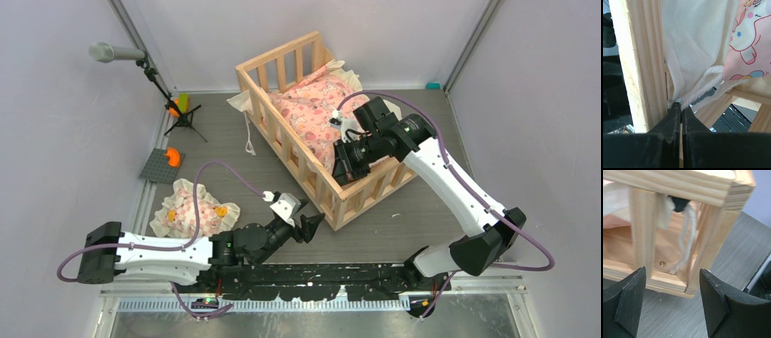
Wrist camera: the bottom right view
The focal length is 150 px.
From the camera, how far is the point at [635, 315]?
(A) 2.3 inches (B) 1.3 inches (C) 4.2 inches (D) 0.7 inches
(C)

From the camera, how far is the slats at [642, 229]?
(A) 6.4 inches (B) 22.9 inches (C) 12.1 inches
(A)

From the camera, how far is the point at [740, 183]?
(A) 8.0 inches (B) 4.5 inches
(B)

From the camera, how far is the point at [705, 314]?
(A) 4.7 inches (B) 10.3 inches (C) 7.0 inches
(A)

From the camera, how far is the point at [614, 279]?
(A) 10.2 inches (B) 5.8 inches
(A)

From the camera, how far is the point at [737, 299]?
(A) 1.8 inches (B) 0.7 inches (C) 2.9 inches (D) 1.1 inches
(C)

